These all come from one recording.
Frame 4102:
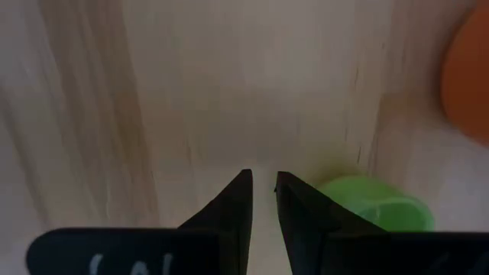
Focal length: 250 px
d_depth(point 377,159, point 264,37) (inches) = 1
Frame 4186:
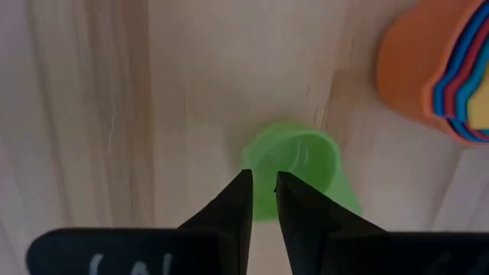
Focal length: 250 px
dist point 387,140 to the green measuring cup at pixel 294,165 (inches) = 3
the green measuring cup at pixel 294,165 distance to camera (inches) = 6
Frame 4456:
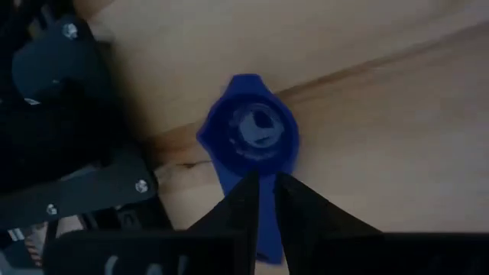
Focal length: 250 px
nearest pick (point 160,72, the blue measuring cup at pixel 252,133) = blue measuring cup at pixel 252,133
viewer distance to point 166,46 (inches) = 6
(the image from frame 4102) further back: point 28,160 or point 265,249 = point 265,249
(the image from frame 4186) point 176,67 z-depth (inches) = 5
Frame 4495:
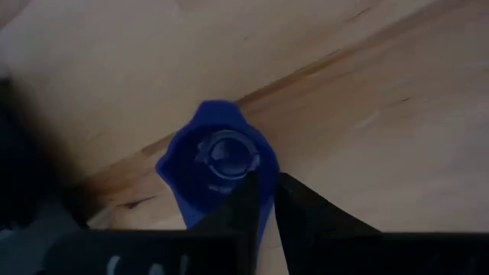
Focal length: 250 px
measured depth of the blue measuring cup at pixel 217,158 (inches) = 5
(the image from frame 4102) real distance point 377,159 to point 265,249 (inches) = 3
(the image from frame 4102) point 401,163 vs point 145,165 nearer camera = point 145,165
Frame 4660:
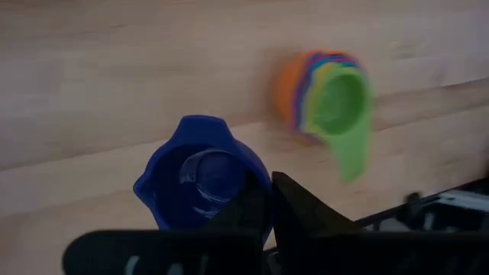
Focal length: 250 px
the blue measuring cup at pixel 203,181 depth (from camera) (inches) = 5
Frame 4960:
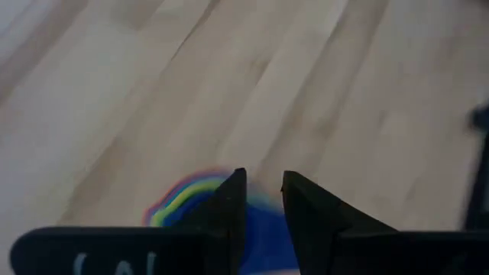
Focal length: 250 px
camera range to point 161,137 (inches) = 9
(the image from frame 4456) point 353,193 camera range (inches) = 6
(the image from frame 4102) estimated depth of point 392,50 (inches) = 4
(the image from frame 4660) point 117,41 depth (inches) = 8
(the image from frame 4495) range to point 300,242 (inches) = 3
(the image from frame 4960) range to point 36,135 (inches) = 9
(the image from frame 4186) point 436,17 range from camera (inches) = 5
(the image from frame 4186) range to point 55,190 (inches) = 5
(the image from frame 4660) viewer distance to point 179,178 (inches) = 5
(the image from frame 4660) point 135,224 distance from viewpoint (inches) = 11
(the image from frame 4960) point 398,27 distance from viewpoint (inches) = 12
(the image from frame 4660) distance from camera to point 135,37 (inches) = 8
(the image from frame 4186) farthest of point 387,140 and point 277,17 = point 387,140
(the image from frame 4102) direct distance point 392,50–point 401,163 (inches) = 2
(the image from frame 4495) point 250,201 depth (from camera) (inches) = 3
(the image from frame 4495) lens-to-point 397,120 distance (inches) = 4
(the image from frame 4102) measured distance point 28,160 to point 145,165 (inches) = 2
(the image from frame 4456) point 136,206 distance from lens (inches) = 7
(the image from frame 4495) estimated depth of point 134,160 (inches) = 6
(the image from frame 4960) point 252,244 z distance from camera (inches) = 6
